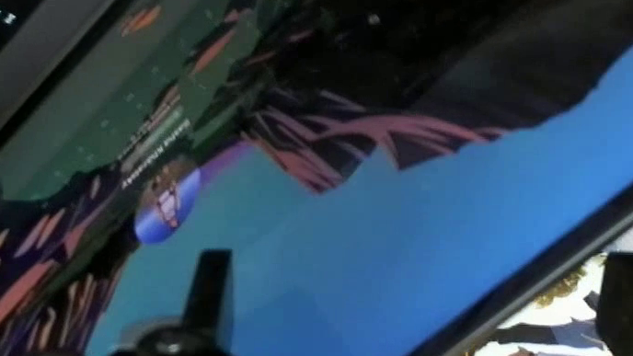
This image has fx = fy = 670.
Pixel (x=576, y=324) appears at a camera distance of 11 inches.
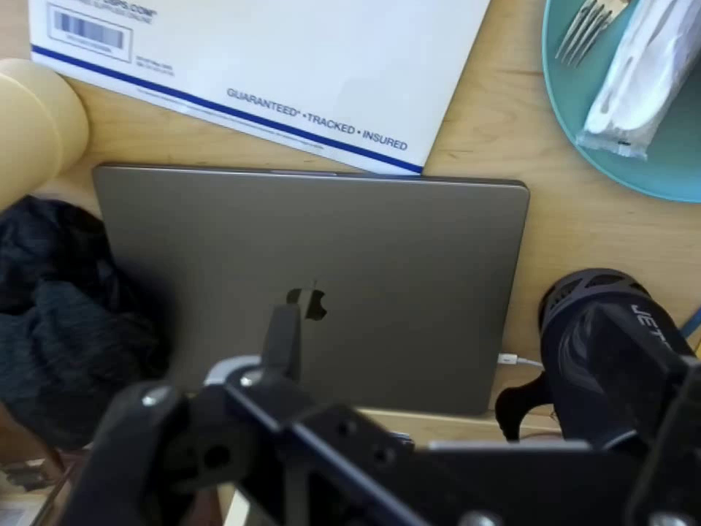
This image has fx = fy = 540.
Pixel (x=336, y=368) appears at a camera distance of 21 inches.
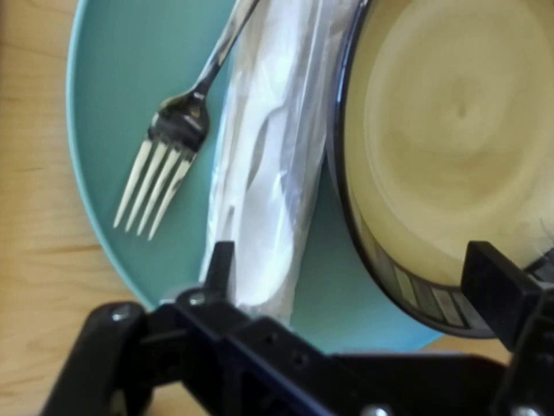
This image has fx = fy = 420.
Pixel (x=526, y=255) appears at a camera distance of 9 inches.
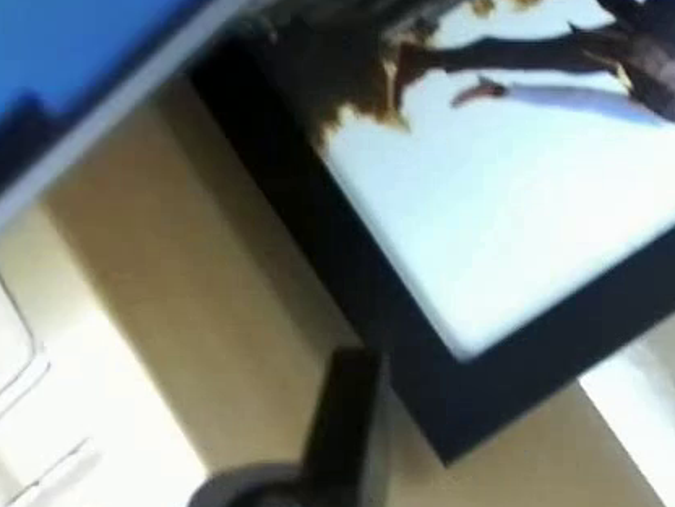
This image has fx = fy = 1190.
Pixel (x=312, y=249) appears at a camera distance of 10 inches.
